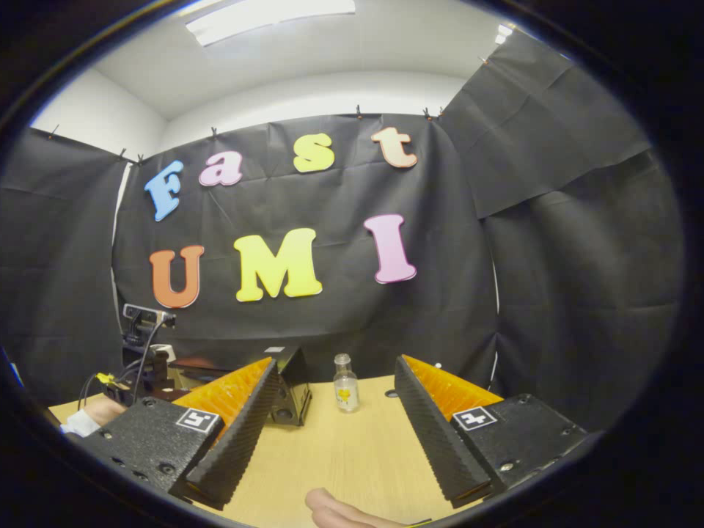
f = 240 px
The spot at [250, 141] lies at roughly 102.8 cm from the camera.
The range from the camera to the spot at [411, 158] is 104.2 cm.
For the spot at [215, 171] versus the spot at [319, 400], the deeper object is the spot at [215, 171].
